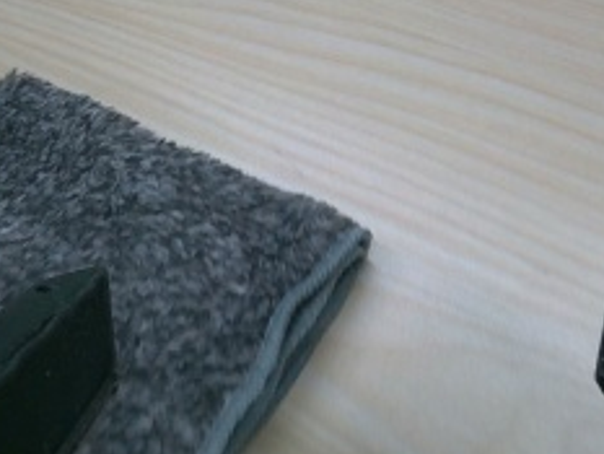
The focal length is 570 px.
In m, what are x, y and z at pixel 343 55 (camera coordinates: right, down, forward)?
(0.017, -0.068, 0.230)

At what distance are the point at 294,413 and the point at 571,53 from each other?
0.558 ft

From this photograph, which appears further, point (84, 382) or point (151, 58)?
point (151, 58)

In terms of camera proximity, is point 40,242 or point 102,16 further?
point 102,16

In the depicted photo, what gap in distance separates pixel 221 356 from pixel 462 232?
85 millimetres

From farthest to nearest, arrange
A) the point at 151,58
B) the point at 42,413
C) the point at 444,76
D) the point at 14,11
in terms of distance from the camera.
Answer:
1. the point at 14,11
2. the point at 151,58
3. the point at 444,76
4. the point at 42,413

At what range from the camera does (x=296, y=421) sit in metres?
0.152

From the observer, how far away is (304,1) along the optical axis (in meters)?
0.251

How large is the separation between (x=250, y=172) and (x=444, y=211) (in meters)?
0.069

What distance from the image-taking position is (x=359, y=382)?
0.513ft

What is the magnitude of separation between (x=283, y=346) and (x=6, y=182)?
0.117m

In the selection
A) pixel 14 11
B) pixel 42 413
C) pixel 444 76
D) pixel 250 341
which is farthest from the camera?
pixel 14 11

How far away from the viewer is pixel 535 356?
155 millimetres

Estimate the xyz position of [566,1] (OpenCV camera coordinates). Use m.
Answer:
(0.108, -0.092, 0.232)

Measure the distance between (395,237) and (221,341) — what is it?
6.5cm

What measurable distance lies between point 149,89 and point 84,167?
5.5 centimetres

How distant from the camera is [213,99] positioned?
0.224 m

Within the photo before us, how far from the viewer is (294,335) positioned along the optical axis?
6.14 inches

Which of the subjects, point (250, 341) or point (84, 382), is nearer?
point (84, 382)

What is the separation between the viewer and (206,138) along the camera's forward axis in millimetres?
214

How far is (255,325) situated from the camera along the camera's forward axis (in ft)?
0.508

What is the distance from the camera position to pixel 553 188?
0.185m

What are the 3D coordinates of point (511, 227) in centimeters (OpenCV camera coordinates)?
(6.7, 0.0, 17.8)
